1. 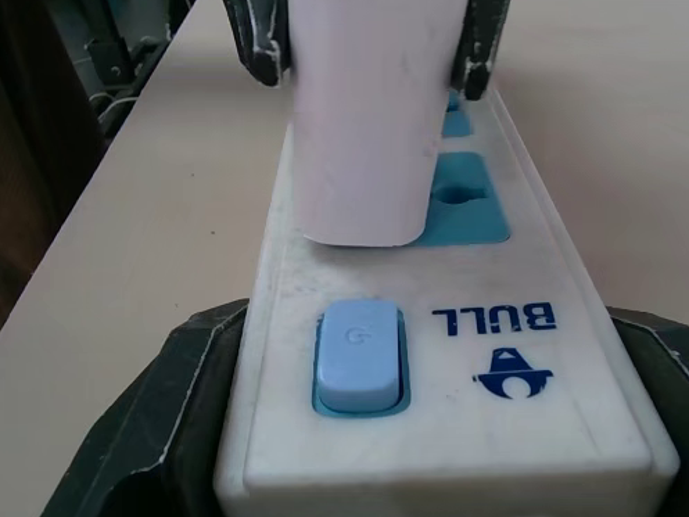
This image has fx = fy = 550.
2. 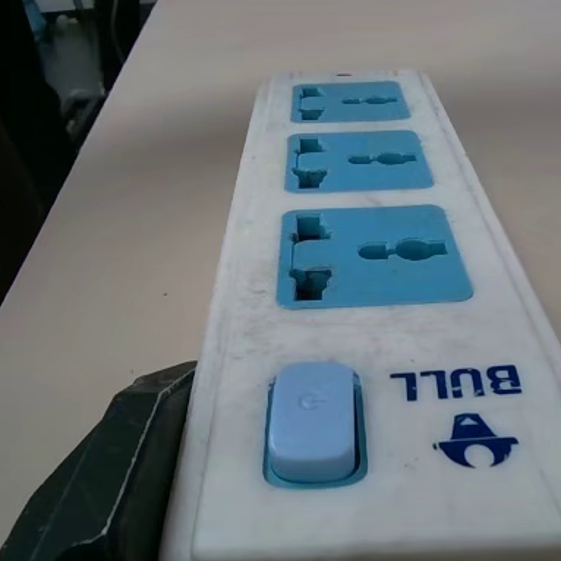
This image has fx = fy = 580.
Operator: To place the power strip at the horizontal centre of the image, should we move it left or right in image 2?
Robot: left
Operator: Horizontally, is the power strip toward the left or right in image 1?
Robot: right
